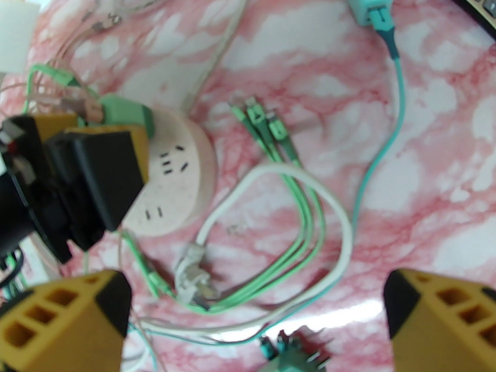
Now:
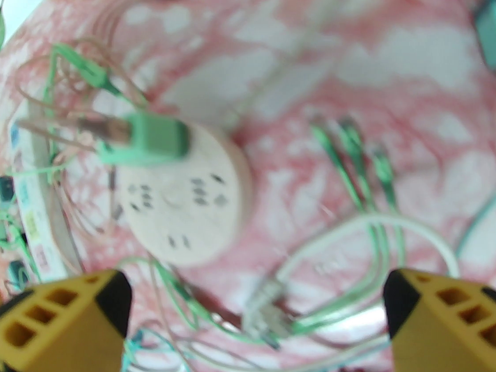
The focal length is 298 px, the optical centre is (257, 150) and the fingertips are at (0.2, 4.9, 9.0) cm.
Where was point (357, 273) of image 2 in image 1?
[265, 231]
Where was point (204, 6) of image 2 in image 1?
[128, 33]
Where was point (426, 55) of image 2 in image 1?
[297, 31]
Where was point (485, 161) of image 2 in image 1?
[371, 109]
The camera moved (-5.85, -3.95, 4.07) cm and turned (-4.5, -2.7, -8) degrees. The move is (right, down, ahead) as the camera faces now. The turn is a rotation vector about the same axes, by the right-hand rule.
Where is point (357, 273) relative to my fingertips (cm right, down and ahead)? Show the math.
Match in image 1: (265, 231)
Lens distortion: too large to triangulate
Depth ~ 17.8 cm
Right of the camera ~ 6.7 cm
Down from the camera ~ 8.3 cm
From the fingertips = (right, down, depth) - fingertips = (6.7, 8.3, 17.8) - (0.2, 4.9, 9.0) = (6.5, 3.4, 8.8) cm
Between the fingers? no
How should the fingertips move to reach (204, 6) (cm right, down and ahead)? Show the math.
Match in image 1: (128, 33)
Lens distortion: too large to triangulate
Depth ~ 22.3 cm
Right of the camera ~ -4.4 cm
Down from the camera ~ -12.0 cm
From the fingertips = (right, down, depth) - fingertips = (-4.4, -12.0, 22.3) - (0.2, 4.9, 9.0) = (-4.6, -16.9, 13.3) cm
Between the fingers? no
